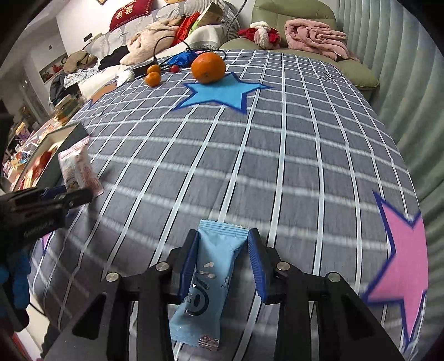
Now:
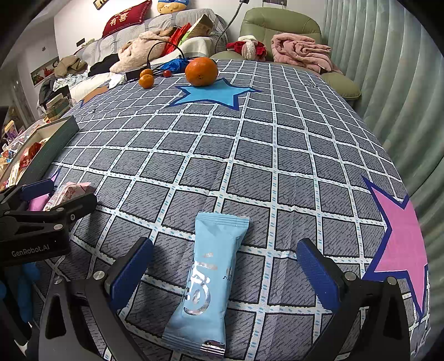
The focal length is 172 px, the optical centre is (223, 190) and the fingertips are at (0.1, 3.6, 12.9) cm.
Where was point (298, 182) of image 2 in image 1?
[302, 201]
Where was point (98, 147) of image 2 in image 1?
[105, 157]
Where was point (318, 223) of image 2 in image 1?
[318, 245]
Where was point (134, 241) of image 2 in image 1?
[141, 256]
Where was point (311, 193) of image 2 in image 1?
[314, 213]
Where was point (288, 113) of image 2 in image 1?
[299, 115]
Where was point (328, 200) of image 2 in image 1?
[331, 221]
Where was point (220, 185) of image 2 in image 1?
[221, 204]
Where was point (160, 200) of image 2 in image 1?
[164, 218]
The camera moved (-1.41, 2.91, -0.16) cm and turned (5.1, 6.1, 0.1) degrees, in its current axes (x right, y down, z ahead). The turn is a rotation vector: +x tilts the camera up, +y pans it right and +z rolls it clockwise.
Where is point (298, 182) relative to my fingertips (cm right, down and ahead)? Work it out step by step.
In image 1: (302, 201)
Lens distortion: small
Corrected for the turn = (302, 201) rotated by (-5.1, -6.1, -0.1) degrees = (281, 216)
Shift in y = 216 - 182 = 34 px
Pixels from centre = 216 - 190 = 26 px
Depth = (focal length * move down - pixels from centre * move ahead) / shift = (172 * 2.91 - 26 * (-0.16)) / 34 = (500.52 - (-4.16)) / 34 = 504.68 / 34 = 14.8 cm
Right of the camera ≈ 6.9 cm
Down from the camera ≈ -0.7 cm
From the fingertips = (right, down, depth) - fingertips = (6.9, -0.7, 14.8) - (0.1, 3.6, 12.9) = (6.8, -4.3, 1.9) cm
Is that point where the fingertips would close? no
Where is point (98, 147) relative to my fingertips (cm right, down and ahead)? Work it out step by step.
In image 1: (105, 157)
Lens distortion: too large to triangulate
Estimated depth ≈ 18.1 cm
Right of the camera ≈ -17.0 cm
Down from the camera ≈ -5.8 cm
From the fingertips = (right, down, depth) - fingertips = (-17.0, -5.8, 18.1) - (0.1, 3.6, 12.9) = (-17.1, -9.4, 5.2) cm
Is that point where the fingertips would close? no
